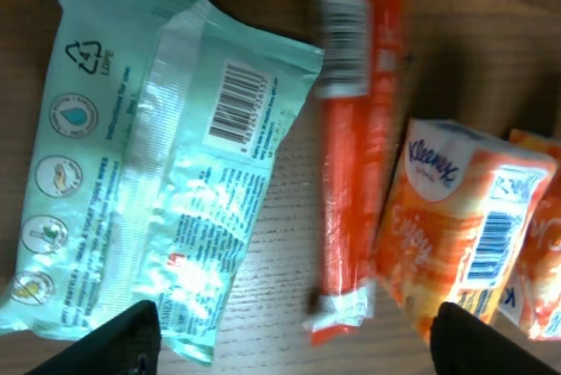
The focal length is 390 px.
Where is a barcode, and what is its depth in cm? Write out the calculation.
Location: (344, 77)
Endpoints: (324, 46), (368, 45)
Size in the image = sqrt((368 - 324)^2 + (46 - 45)^2) = 44 px
Actual size ≈ 1.6 cm
Distance = focal length * actual size / size in the image = 390 * 1.6 / 44 = 14.2 cm
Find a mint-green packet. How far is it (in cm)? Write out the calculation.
Location: (177, 86)
Endpoints: (34, 150), (264, 191)
Size in the image = sqrt((264 - 34)^2 + (191 - 150)^2) = 234 px
Actual size ≈ 7.4 cm
Distance = focal length * actual size / size in the image = 390 * 7.4 / 234 = 12.3 cm
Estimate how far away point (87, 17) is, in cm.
11.1
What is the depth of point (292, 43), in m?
0.132
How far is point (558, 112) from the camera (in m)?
0.176
